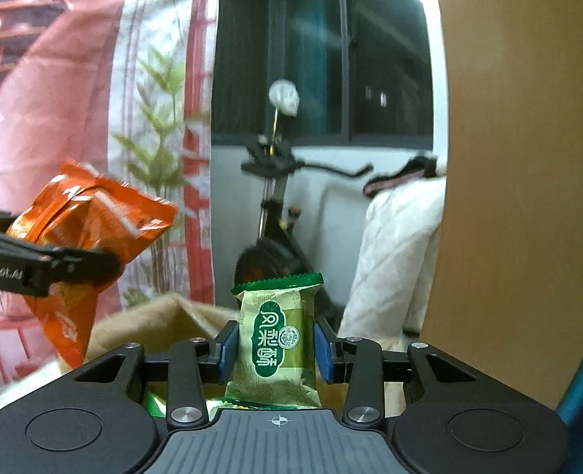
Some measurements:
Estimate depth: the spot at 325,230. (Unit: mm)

1422mm

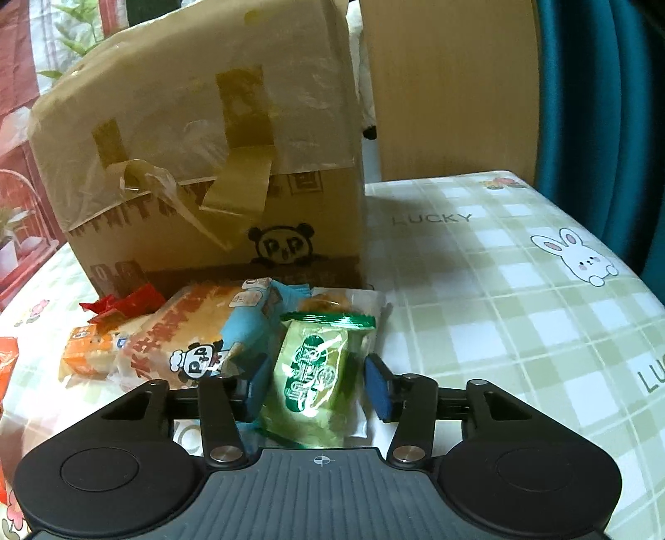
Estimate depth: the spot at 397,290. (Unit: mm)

241mm

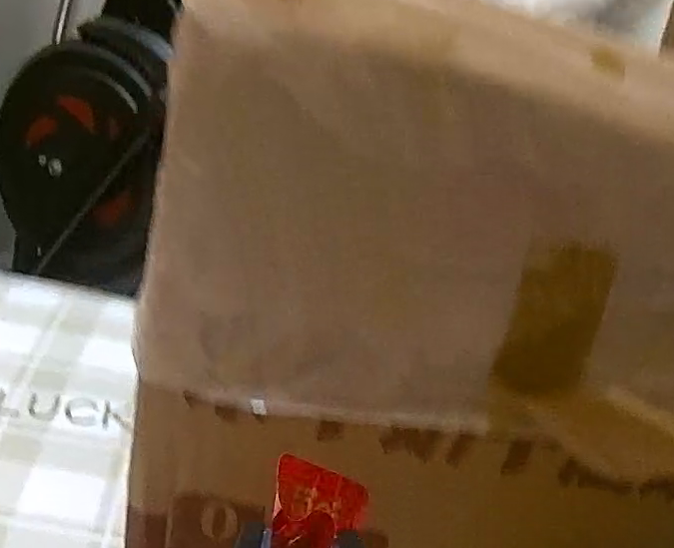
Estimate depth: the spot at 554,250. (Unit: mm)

202mm

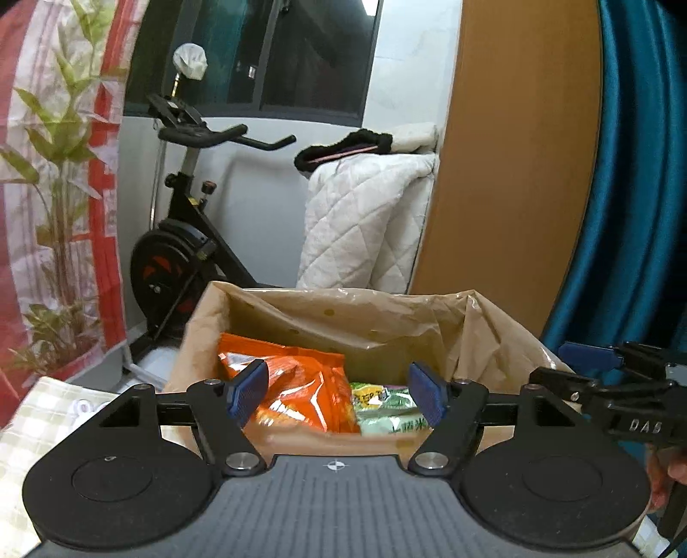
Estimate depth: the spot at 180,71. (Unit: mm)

989mm

